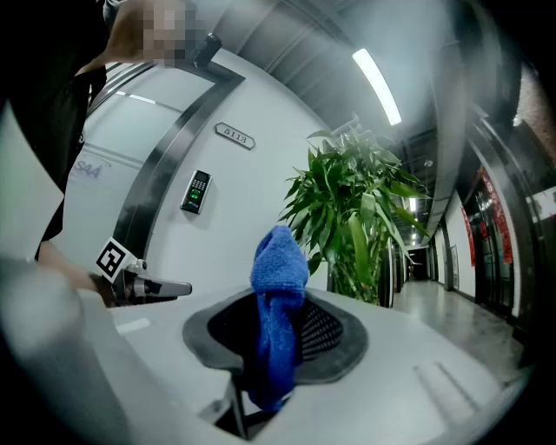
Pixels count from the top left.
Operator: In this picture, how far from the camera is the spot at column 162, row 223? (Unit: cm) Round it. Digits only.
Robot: 41
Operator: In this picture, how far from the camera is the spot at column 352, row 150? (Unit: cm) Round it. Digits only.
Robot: 45
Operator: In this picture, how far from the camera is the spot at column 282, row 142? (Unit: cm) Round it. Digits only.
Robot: 96
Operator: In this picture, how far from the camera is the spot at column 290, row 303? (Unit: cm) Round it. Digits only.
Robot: 7
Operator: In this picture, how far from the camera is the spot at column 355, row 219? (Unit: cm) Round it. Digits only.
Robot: 32
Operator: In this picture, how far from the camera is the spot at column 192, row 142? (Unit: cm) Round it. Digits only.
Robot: 54
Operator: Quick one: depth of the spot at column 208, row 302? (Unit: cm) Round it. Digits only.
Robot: 7
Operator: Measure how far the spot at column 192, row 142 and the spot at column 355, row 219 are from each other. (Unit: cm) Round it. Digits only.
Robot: 79
